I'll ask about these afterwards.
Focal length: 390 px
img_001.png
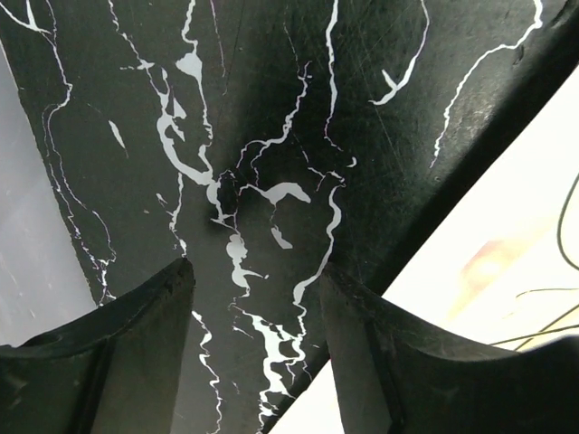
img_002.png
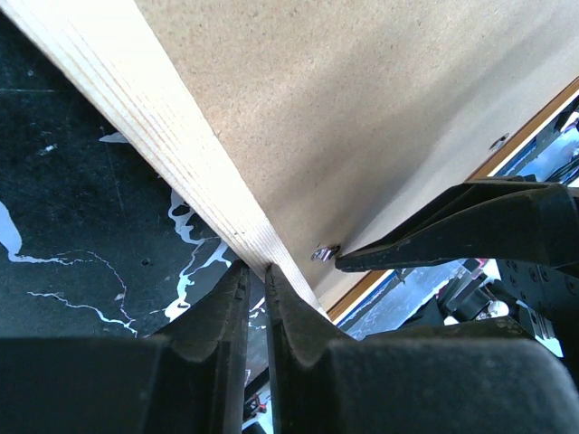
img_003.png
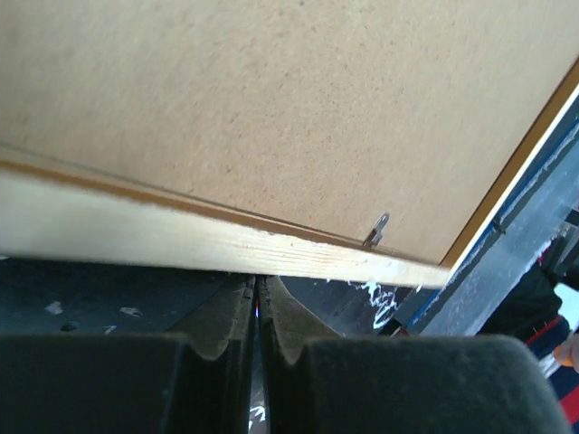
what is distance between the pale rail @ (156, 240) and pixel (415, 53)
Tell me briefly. Best guess: 11.5 cm.
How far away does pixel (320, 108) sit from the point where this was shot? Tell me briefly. It's about 12.9 cm away.
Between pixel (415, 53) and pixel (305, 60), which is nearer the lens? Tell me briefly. Pixel (305, 60).
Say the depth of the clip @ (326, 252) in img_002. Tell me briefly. That's 20.4 cm.
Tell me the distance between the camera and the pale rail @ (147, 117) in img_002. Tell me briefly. 7.9 cm.
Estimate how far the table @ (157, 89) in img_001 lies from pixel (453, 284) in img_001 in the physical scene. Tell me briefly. The distance is about 12.0 cm.
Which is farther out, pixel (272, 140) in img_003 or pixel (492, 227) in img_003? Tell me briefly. My answer is pixel (492, 227) in img_003.
